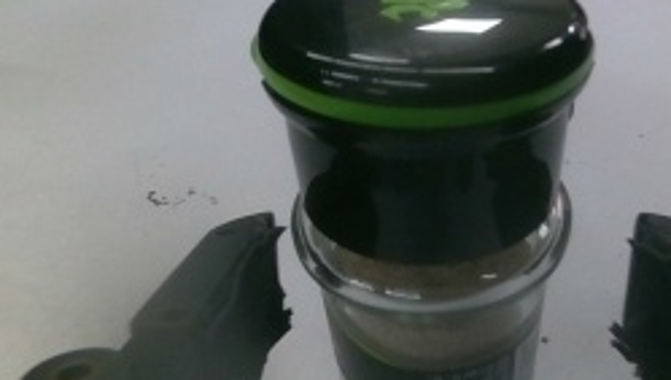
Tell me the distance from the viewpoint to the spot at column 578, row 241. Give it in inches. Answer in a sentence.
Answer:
The spot at column 578, row 241 is at a depth of 7.3 inches.
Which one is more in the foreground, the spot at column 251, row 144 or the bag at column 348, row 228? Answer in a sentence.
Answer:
I'd need a view that shows the bag, and this one doesn't.
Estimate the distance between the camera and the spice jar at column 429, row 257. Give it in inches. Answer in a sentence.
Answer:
The range from the camera to the spice jar at column 429, row 257 is 2.6 inches.
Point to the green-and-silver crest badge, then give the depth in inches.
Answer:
I can't tell, because I don't see any green-and-silver crest badge.
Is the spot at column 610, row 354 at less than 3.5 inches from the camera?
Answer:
no
